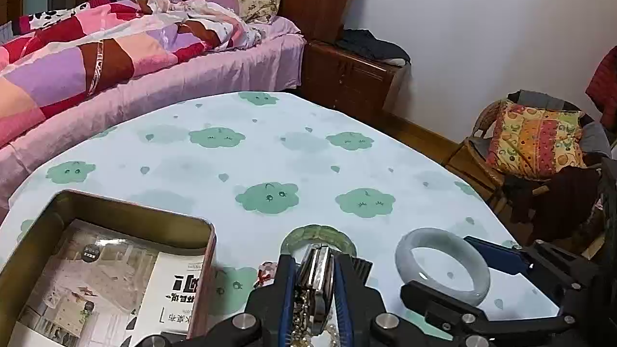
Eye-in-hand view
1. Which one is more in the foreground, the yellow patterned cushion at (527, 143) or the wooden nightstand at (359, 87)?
The yellow patterned cushion.
